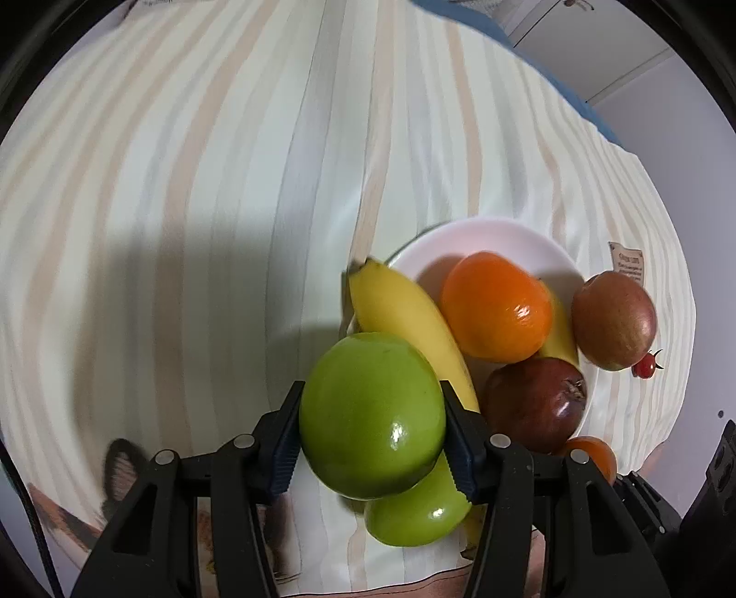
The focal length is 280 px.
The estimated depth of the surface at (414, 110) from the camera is 126 mm.
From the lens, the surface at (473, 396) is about 124 mm away.
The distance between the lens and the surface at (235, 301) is 108 mm.
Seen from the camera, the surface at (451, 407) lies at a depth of 90 mm.
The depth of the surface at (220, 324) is 106 mm.
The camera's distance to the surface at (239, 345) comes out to 109 mm.
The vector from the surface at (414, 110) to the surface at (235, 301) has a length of 135 mm.
